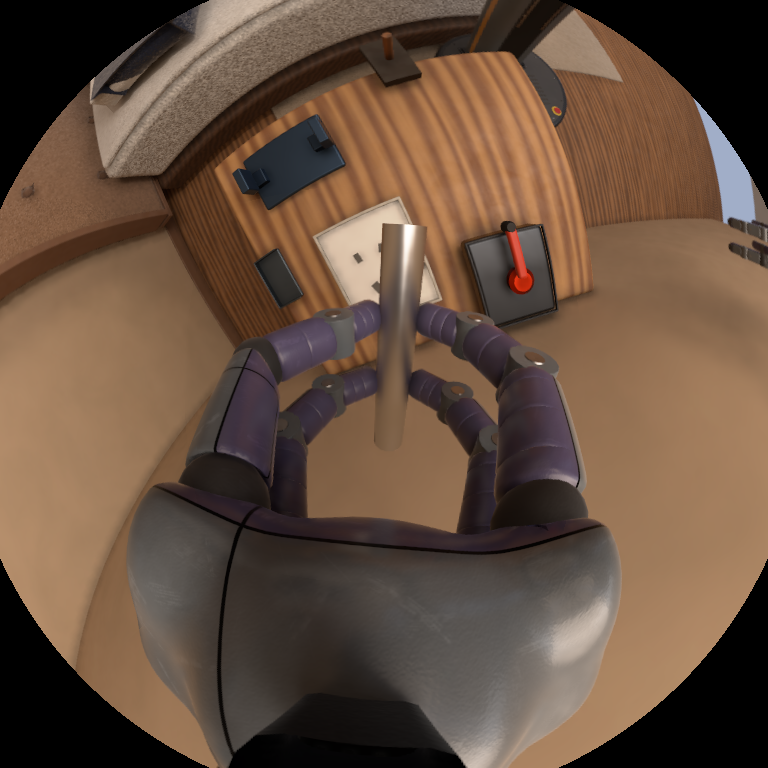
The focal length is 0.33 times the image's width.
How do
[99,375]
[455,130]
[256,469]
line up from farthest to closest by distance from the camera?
[99,375] → [455,130] → [256,469]

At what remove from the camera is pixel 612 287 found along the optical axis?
40.8cm

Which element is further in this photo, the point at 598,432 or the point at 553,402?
the point at 598,432

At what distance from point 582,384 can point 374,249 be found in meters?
0.42

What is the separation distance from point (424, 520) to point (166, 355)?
1337mm

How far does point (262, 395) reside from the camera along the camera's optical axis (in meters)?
0.07

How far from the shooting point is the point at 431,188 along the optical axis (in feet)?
1.19

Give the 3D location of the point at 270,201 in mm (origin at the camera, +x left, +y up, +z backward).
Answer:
(222, 357, -373)

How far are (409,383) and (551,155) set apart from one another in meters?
0.56

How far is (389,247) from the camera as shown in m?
0.11

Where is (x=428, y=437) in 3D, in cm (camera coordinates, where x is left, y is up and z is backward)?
(-6.1, -7.3, -34.0)

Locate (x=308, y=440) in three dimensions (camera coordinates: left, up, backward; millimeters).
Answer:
(38, -29, -122)

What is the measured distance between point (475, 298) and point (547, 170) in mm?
331

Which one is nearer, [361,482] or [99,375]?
[361,482]

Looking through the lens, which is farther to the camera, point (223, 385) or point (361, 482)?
point (361, 482)

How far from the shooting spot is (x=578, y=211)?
331 millimetres

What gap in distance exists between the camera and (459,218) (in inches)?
15.39

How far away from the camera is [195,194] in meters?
0.91

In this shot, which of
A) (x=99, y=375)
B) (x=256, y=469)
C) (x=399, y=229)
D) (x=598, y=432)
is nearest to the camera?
(x=256, y=469)

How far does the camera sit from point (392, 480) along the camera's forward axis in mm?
307

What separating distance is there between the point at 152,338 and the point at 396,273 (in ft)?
4.46

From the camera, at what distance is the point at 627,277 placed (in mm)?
408

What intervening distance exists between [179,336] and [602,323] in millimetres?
1638
